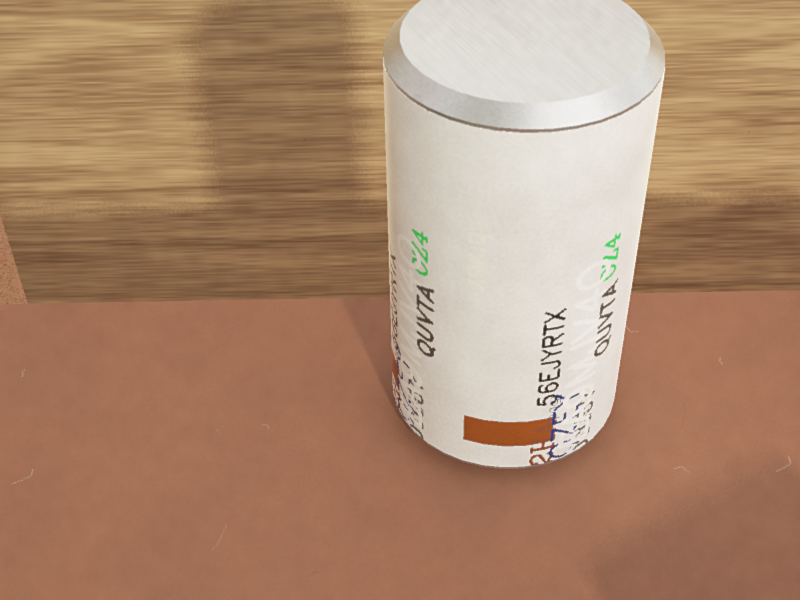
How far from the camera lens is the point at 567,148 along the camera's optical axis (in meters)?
0.262

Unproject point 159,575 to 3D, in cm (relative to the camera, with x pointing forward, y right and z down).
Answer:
(31.5, -6.3, 7.2)

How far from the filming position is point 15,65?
629mm

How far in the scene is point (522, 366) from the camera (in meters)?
0.307

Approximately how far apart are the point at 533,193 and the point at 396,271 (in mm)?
56

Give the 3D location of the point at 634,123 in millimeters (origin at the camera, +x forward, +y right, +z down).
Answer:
(268, 52, -39)

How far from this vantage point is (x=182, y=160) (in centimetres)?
67.1

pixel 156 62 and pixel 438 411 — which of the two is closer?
pixel 438 411

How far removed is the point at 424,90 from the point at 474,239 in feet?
0.124

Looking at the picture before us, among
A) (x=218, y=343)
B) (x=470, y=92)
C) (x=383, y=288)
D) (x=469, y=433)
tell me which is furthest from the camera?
(x=383, y=288)

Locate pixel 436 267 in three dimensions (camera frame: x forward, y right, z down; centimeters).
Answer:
(29.4, 0.9, -0.8)

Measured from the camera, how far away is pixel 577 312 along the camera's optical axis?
298 millimetres

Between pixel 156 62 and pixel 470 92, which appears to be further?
pixel 156 62

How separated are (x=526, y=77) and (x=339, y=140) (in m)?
0.404

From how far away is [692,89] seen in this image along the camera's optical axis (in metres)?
0.642

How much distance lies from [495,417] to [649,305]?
0.304 feet

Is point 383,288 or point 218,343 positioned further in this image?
point 383,288

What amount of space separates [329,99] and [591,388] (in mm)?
359

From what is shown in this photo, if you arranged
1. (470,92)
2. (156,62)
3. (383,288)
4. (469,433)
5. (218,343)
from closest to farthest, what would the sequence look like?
(470,92) < (469,433) < (218,343) < (156,62) < (383,288)

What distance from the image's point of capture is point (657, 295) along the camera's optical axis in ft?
1.287

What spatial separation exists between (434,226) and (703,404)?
4.68 inches

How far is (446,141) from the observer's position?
266 millimetres

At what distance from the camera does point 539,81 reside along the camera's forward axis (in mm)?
264
